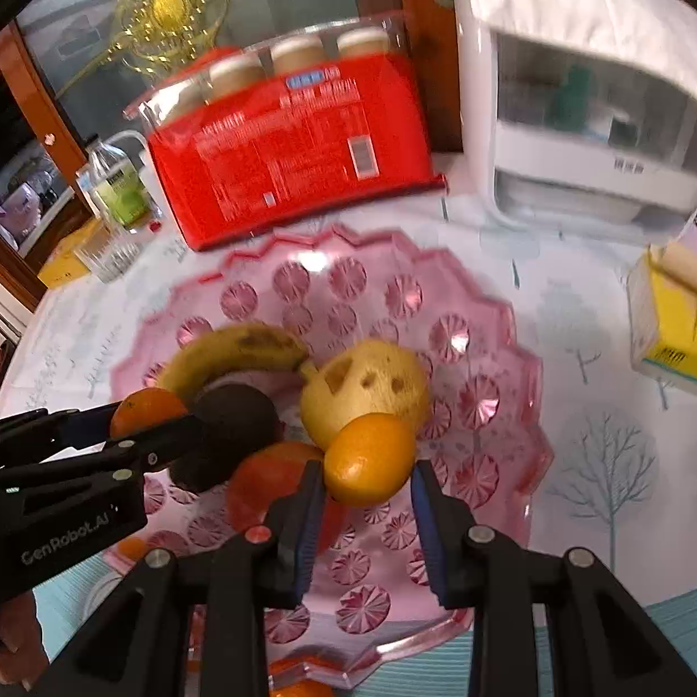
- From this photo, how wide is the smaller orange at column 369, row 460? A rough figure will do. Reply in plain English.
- The smaller orange at column 369, row 460 is approximately 3 centimetres in width.
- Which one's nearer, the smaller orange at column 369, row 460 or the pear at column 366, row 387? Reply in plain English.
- Comparing the smaller orange at column 369, row 460 and the pear at column 366, row 387, the smaller distance from the camera belongs to the smaller orange.
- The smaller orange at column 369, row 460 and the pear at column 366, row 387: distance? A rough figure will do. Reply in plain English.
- In the real scene, the smaller orange at column 369, row 460 and the pear at column 366, row 387 are separated by 5 centimetres, point to point.
